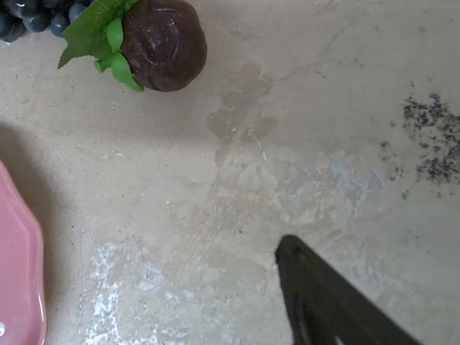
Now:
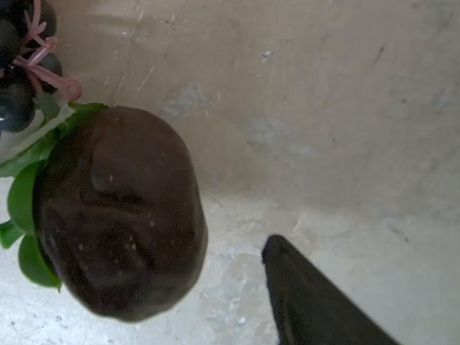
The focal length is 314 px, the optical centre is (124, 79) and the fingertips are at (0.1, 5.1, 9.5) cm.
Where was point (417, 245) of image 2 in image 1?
[330, 79]
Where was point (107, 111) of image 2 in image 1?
out of view
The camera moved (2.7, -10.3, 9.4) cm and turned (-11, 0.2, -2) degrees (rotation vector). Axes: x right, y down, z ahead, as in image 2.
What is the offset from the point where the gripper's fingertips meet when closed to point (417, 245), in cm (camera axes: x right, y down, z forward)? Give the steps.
Match in image 1: (330, 79)
Lens distortion: small
With the camera's turn undone = (330, 79) rotated by (11, -0.2, 2) degrees = (333, 25)
Shift in y = 25 - 245 = -220 px
Pixels from centre = 25 - 79 = -54 px
Depth = (focal length × move down - pixels from centre × move ahead) / shift = (314 × (-10.3) - (-54) × 9.4) / (-220) = (-3234.2 - (-507.6)) / (-220) = -2726.6 / (-220) = 12.4 cm
Right of the camera ≈ 11.6 cm
Down from the camera ≈ 6.2 cm
Offset = (right, down, depth) - fingertips = (11.6, 6.2, 12.4) - (0.1, 5.1, 9.5) = (11.5, 1.1, 2.9) cm
Is that point where the fingertips would close? no
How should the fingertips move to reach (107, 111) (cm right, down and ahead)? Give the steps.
Match in image 1: out of view, so can't triangulate
Depth ≈ 10.4 cm
Right of the camera = (x - centre x) × depth / focal length = (107 - 124) × 10.4 / 314 = -0.6 cm
Down from the camera = (y - centre y) × depth / focal length = (111 - 79) × 10.4 / 314 = 1.1 cm
Offset = (right, down, depth) - fingertips = (-0.6, 1.1, 10.4) - (0.1, 5.1, 9.5) = (-0.7, -4.0, 0.9) cm
Is that point where the fingertips would close? no
